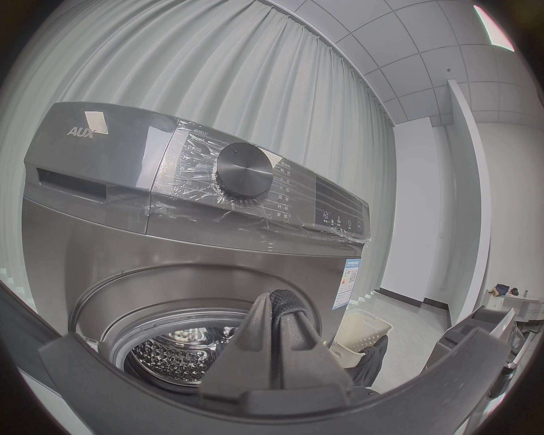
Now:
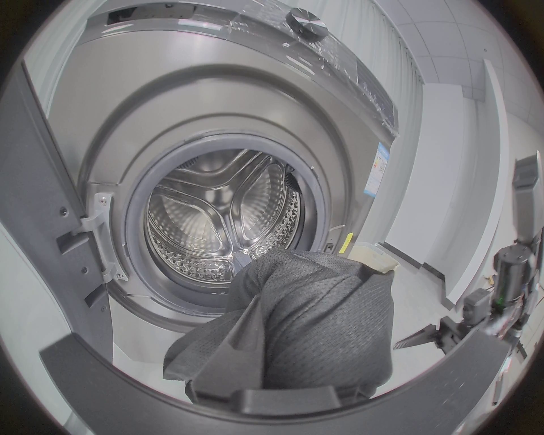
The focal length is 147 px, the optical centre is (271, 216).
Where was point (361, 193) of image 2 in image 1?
[329, 312]
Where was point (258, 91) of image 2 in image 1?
[197, 278]
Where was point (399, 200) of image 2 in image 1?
[387, 246]
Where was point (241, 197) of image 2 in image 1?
hidden
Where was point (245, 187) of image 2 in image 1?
hidden
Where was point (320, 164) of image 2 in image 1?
hidden
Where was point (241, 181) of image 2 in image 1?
hidden
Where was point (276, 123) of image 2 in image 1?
[222, 299]
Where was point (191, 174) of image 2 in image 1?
hidden
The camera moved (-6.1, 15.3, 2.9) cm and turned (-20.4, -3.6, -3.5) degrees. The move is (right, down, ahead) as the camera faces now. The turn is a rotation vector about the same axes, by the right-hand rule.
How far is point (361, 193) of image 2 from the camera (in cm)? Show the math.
Same point in image 1: (329, 312)
Lens distortion: too large to triangulate
Estimated depth ≈ 27.6 cm
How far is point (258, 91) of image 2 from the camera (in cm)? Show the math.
Same point in image 1: (197, 278)
Lens distortion: too large to triangulate
Estimated depth ≈ 13.7 cm
